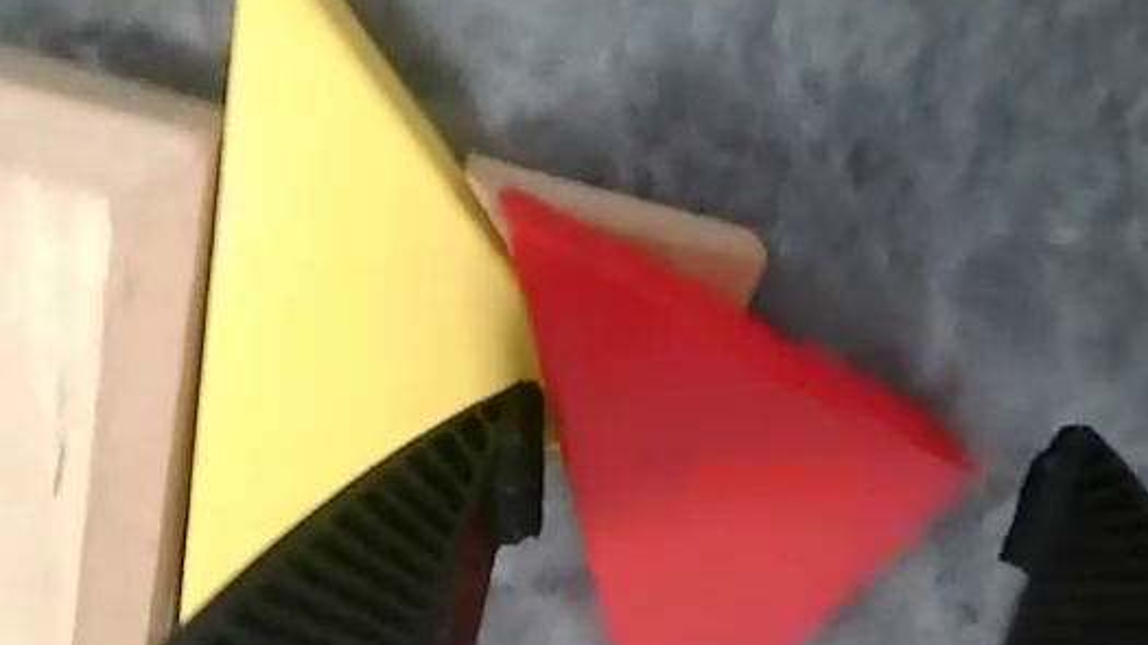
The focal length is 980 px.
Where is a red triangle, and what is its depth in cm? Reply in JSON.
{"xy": [707, 475], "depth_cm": 11.5}
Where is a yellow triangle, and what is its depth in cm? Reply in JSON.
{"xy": [333, 302], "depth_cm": 11.7}
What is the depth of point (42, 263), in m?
0.117
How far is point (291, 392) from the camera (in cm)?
12.2
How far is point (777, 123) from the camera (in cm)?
11.3
